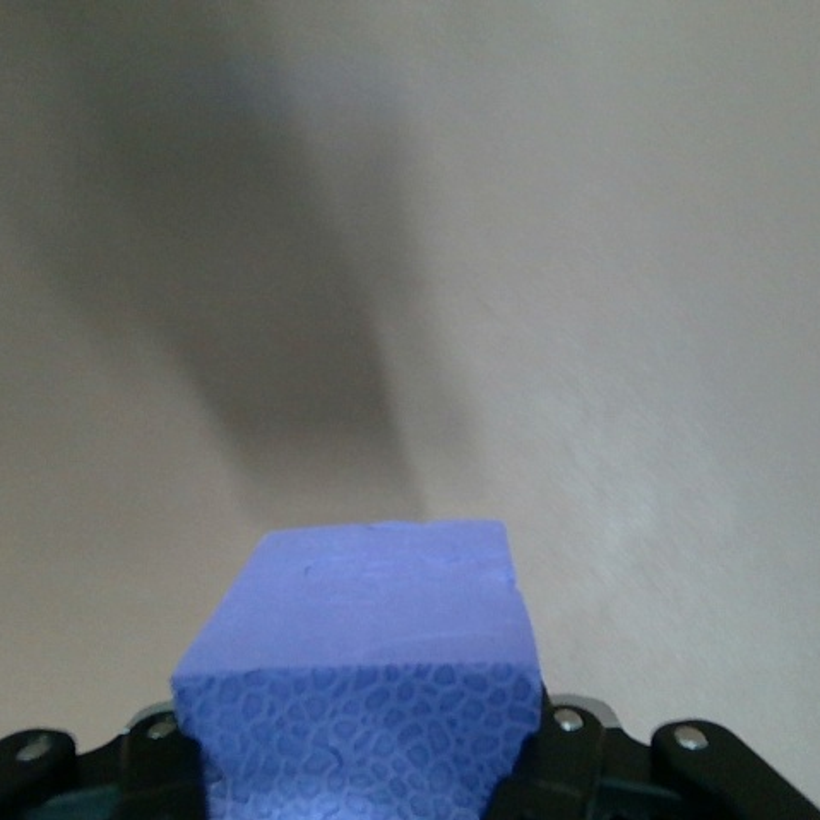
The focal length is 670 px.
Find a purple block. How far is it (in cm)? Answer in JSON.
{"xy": [362, 680], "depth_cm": 10.3}
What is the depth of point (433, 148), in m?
0.247
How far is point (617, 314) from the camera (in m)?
0.253
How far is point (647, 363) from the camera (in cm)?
25.6
